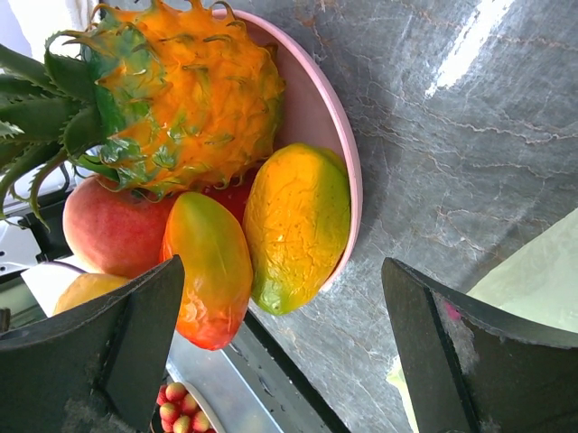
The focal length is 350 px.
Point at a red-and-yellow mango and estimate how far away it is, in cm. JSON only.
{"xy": [208, 271], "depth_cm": 17.4}
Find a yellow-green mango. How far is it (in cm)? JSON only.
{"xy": [298, 225], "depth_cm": 17.8}
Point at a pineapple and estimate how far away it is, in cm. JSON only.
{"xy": [190, 99], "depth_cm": 16.0}
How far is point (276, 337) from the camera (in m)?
0.377
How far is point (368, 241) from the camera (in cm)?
22.7
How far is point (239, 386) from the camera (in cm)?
52.1
